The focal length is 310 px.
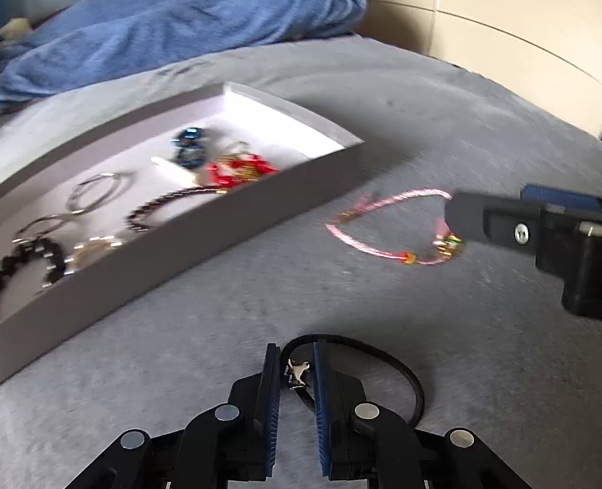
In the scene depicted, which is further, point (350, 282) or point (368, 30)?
point (368, 30)

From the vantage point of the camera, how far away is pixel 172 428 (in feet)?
0.320

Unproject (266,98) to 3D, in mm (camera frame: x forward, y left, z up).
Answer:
(254, 30, 131)

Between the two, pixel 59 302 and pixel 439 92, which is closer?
pixel 59 302

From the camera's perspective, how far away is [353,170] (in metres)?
0.197

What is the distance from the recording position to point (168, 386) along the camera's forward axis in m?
0.111

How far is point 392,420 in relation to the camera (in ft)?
0.224

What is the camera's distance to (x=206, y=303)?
0.141m

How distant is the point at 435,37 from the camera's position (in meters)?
1.130

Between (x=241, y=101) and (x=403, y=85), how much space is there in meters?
0.299

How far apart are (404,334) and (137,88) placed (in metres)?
0.559

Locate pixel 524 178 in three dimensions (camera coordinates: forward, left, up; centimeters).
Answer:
(25.1, -22.6, 7.4)

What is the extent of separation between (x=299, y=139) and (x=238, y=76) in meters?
0.309

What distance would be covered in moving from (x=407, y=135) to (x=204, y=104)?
20.7 cm

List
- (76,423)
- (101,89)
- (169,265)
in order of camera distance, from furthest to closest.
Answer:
(101,89) > (169,265) > (76,423)

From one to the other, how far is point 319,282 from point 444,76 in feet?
1.993

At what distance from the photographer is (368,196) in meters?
0.206

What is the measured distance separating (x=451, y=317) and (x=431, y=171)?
14.4cm

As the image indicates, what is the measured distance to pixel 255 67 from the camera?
50.3 cm

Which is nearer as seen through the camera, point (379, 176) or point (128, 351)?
point (128, 351)

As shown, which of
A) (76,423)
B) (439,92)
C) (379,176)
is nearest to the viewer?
(76,423)

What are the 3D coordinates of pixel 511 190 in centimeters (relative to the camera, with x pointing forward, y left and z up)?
(23.0, -18.9, 5.3)

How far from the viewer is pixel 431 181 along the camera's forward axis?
22.6 cm
